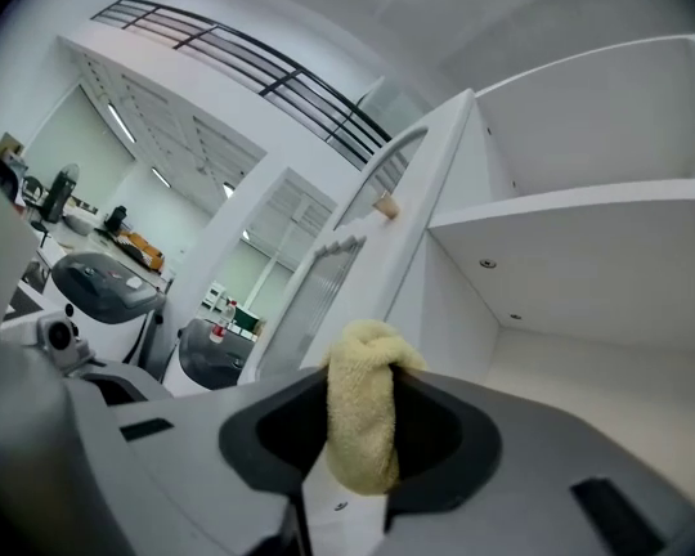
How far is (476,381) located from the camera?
0.219m

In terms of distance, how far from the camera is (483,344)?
0.717 feet

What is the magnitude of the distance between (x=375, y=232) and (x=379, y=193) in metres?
0.116

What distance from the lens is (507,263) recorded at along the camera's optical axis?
0.416 ft

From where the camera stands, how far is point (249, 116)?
1286 mm

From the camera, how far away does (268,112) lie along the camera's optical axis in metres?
1.346

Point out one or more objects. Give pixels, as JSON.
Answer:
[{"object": "white cabinet shelf", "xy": [608, 388]}]

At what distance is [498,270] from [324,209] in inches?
79.67

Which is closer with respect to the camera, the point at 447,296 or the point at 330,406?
the point at 330,406

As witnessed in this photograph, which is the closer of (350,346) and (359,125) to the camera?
(350,346)

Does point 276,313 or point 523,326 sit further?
point 276,313

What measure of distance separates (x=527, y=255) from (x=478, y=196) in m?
0.116

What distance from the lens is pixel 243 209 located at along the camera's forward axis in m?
1.344

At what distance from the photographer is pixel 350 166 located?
170.2cm

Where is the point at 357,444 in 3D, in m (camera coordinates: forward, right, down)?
(0.080, 0.003, 0.083)

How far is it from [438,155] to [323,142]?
183.1cm

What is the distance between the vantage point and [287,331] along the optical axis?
0.278m

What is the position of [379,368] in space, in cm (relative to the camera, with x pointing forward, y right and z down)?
(8.6, 1.4, 4.3)
